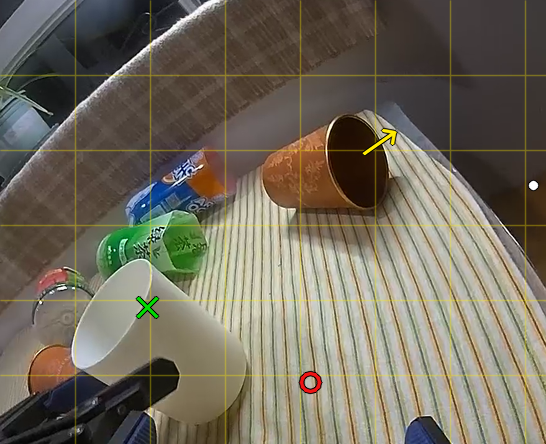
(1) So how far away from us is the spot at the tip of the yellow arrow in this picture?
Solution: 35.3 cm
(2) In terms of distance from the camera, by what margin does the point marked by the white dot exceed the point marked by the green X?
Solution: 33.6 cm
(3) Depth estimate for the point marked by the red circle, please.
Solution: 21.0 cm
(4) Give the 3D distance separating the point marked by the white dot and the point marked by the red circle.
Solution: 53.5 cm
